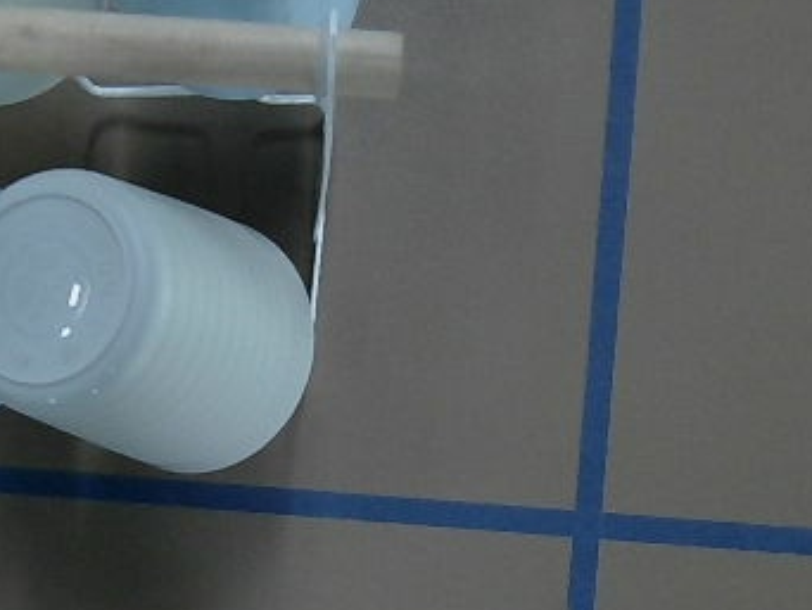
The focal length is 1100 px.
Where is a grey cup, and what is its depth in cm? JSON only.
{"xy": [141, 340], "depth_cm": 24.1}
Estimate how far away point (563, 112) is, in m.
0.40
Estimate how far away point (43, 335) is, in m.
0.24
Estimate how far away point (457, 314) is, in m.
0.40
